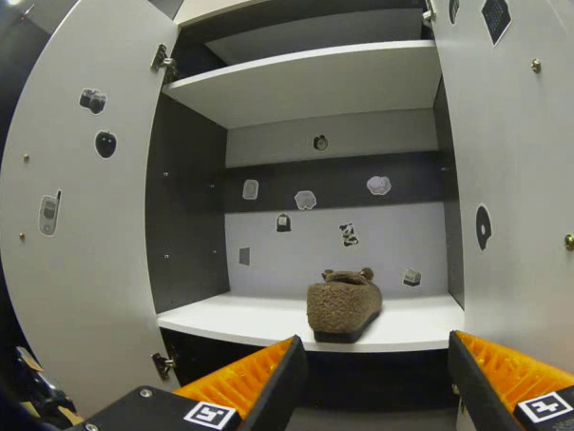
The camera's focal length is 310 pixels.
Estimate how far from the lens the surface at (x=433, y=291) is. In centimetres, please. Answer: 57.9 centimetres from the camera.
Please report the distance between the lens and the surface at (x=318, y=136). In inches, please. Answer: The surface at (x=318, y=136) sits about 26.7 inches away.
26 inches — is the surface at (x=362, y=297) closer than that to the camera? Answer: Yes
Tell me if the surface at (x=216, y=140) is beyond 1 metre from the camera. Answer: No
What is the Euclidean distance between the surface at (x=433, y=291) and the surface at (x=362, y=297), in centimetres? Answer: Close to 29.3 centimetres.
